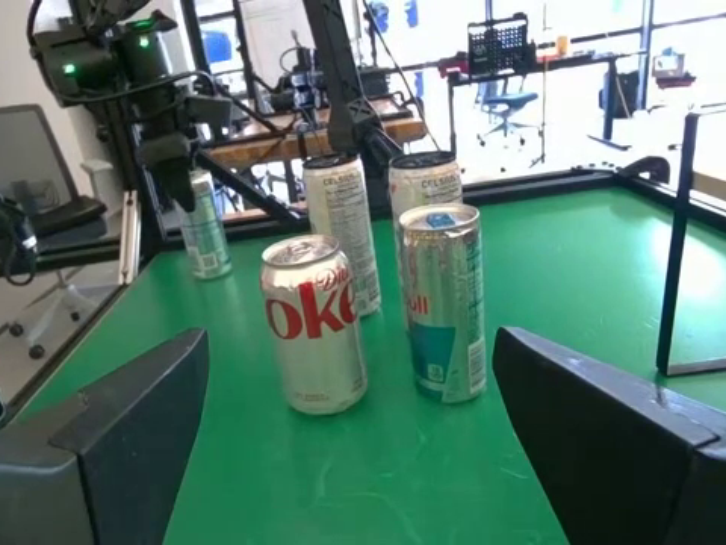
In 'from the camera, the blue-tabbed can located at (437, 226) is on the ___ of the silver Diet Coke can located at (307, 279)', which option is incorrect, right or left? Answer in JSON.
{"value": "left"}

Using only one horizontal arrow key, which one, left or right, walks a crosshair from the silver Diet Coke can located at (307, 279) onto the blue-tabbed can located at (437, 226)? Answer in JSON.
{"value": "right"}

